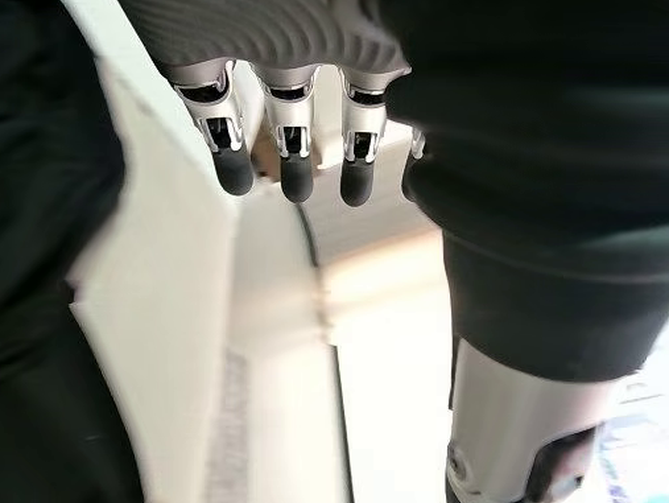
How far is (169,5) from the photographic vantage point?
7.8 centimetres

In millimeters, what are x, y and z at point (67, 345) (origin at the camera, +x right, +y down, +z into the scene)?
(-209, 74, 312)

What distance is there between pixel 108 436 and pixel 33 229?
0.580ft

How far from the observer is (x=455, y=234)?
66mm

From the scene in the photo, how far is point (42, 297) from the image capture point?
28.1 cm

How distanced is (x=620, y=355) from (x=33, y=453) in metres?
0.351

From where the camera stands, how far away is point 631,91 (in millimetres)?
46

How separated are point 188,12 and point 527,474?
112 millimetres

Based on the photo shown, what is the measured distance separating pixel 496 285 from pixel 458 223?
1.1 centimetres

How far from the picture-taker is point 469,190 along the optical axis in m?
0.063

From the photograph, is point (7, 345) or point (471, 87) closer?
point (471, 87)

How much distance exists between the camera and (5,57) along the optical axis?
329mm

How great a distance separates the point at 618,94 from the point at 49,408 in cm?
36.1

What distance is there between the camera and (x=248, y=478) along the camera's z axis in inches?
49.52

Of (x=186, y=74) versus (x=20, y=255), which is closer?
(x=186, y=74)

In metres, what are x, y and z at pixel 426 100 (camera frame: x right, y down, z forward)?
(0.014, -0.022, 0.064)

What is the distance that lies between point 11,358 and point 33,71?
24.3cm

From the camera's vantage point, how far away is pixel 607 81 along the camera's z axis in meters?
0.047

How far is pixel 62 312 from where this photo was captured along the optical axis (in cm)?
30.4

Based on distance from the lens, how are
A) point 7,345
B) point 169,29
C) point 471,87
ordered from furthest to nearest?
point 7,345 > point 169,29 > point 471,87

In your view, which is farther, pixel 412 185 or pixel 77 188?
pixel 77 188

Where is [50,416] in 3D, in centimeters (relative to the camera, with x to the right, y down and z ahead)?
(-20.6, 12.0, 28.4)

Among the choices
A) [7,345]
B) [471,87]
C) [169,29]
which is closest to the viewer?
[471,87]
